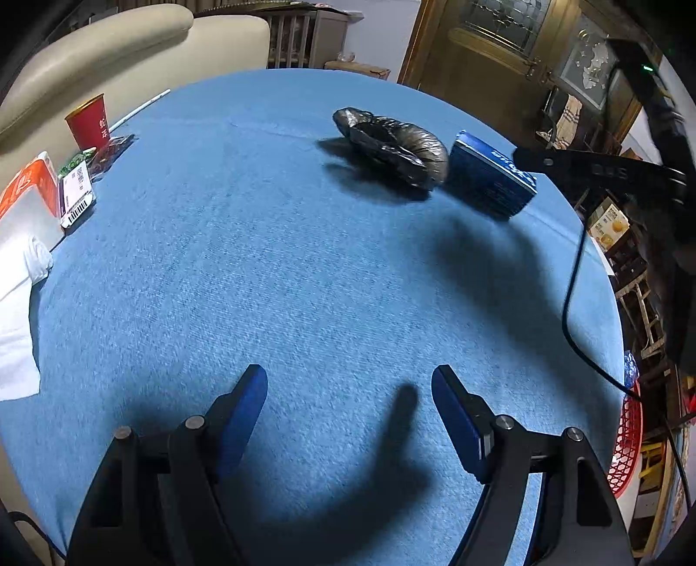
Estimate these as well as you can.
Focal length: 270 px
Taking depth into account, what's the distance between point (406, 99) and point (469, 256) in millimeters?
407 mm

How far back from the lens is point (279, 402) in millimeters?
116 mm

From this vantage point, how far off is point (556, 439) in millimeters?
61 mm

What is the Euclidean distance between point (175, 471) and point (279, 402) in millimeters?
69 mm

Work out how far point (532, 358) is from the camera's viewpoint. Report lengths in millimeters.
151 mm

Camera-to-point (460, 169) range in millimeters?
215 mm

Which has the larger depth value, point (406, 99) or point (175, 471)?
point (406, 99)

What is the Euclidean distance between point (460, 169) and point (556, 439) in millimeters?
233 mm

